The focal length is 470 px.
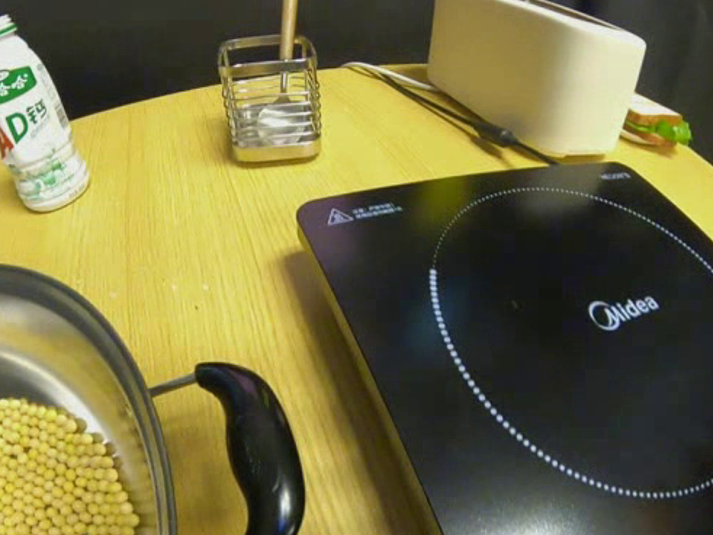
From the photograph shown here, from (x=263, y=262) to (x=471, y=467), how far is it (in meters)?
0.189

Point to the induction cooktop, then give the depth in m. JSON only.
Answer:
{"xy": [588, 393], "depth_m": 0.165}

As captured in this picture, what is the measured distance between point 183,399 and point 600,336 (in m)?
0.201

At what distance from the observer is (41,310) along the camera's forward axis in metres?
0.179

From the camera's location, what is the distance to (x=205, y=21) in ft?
1.755

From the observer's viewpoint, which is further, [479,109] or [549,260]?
[479,109]

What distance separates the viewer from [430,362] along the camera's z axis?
175 millimetres

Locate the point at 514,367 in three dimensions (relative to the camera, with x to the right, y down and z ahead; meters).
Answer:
(0.064, 0.042, 0.174)

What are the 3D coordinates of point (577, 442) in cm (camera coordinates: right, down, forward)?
(8.6, 6.9, 15.0)

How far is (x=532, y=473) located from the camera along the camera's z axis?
0.141 metres

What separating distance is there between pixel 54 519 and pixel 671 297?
0.330 meters

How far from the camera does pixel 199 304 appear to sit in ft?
0.841

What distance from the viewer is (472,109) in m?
0.441

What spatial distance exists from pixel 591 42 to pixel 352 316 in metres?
0.322

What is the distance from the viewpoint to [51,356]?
188mm

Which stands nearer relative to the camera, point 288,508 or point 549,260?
point 288,508

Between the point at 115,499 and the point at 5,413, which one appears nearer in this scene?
the point at 115,499

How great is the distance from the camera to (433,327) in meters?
0.187
